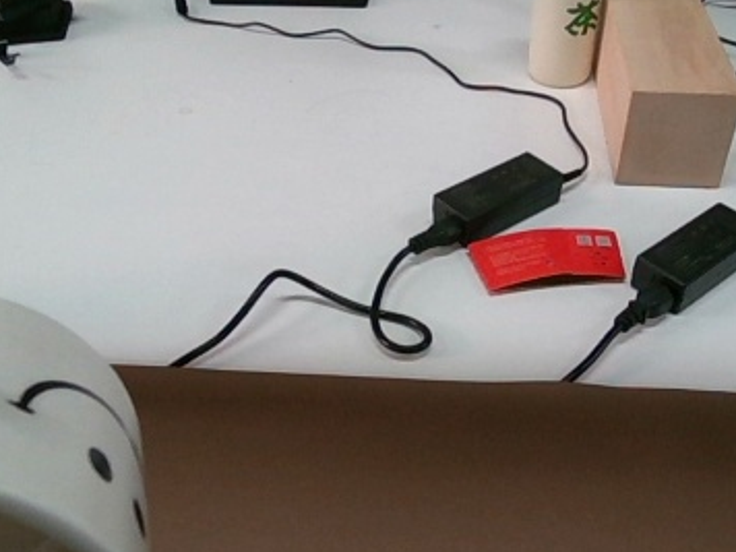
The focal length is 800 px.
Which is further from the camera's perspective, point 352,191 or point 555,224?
point 352,191

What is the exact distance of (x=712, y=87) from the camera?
64.1cm

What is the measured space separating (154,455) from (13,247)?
0.26 metres

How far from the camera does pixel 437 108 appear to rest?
0.81m

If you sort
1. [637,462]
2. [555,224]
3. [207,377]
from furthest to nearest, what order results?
1. [555,224]
2. [207,377]
3. [637,462]

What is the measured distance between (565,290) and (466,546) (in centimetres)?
23.4

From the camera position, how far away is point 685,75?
65.8 centimetres

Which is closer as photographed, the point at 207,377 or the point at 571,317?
the point at 207,377

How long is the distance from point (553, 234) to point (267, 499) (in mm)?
309

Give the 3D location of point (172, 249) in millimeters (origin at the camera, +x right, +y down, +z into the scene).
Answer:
(-153, -21, 648)

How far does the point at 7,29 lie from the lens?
933mm

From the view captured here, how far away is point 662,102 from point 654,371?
9.49 inches

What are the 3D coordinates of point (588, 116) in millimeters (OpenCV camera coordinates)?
(220, -158, 790)

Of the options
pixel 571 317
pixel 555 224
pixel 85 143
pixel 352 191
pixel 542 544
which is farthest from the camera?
pixel 85 143

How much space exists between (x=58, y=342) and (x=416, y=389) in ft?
1.20

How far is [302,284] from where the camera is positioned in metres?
0.60

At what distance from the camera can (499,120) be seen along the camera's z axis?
788mm

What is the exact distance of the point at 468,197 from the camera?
641 millimetres

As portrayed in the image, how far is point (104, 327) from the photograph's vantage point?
0.58 metres

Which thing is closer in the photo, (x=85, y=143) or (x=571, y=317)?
(x=571, y=317)

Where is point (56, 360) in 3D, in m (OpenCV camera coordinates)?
(-0.062, 0.017, 0.163)

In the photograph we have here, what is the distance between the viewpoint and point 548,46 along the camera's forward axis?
0.82 m

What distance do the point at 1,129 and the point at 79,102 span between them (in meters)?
0.08
